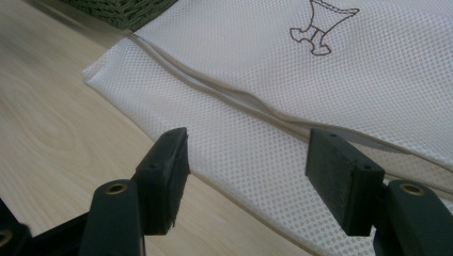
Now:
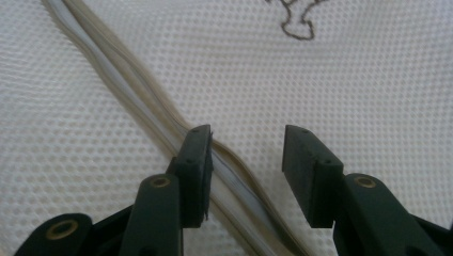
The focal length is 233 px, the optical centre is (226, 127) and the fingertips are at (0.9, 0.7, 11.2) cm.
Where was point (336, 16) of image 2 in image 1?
[339, 36]
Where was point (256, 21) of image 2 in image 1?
[297, 54]
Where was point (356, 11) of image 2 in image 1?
[349, 30]
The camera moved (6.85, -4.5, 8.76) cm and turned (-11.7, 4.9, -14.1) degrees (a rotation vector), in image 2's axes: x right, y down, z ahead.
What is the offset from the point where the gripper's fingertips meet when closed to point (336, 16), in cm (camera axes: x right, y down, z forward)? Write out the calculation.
Match in image 1: (339, 36)
Lens distortion: too large to triangulate
Depth by eye: about 16.9 cm
Right of the camera: about 8.0 cm
Down from the camera: about -8.2 cm
From the fingertips = (right, down, depth) - fingertips = (8.0, -8.2, 16.9) - (0.9, 0.7, 11.2) = (7.1, -8.9, 5.7) cm
Would the fingertips close on that exact spot? no
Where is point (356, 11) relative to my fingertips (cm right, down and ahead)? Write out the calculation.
Match in image 1: (349, 30)
Lens distortion: small
Without the rotation = (349, 30) rotated by (11.7, -4.9, 14.1) degrees = (362, 9)
Disparity in x = 362 - 356 = 6 px, too small to triangulate
Depth by eye: about 17.0 cm
Right of the camera: about 9.6 cm
Down from the camera: about -8.6 cm
From the fingertips = (right, down, depth) - fingertips = (9.6, -8.6, 17.0) - (0.9, 0.7, 11.2) = (8.7, -9.3, 5.8) cm
Would the fingertips close on that exact spot? no
